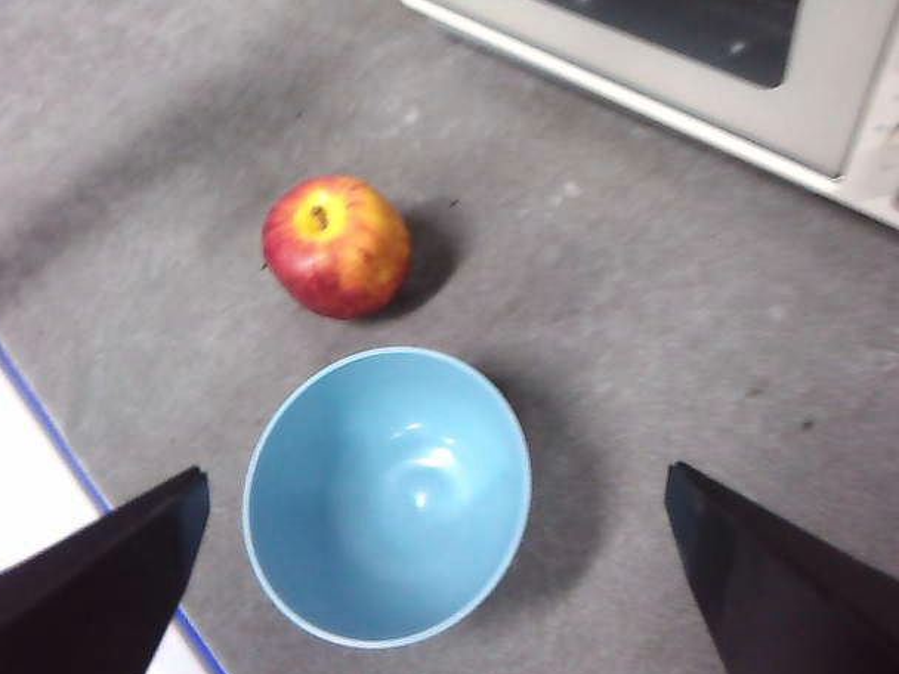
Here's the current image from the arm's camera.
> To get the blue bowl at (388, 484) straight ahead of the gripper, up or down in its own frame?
down
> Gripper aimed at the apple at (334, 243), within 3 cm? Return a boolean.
False
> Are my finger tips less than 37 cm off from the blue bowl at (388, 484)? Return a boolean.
True
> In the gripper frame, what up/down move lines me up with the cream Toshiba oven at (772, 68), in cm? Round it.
up: 7
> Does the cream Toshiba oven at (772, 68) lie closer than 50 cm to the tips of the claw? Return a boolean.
True
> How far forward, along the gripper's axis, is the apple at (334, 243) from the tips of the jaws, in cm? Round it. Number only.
22
